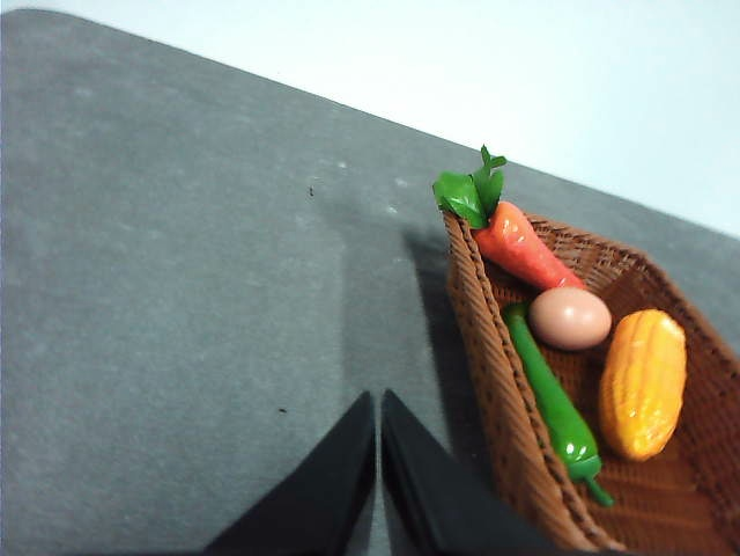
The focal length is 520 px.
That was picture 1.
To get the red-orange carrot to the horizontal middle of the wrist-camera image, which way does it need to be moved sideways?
left
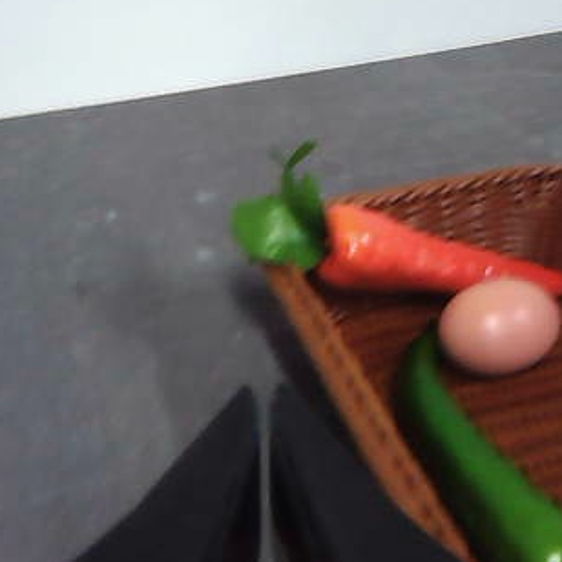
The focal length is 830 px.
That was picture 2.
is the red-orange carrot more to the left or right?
right
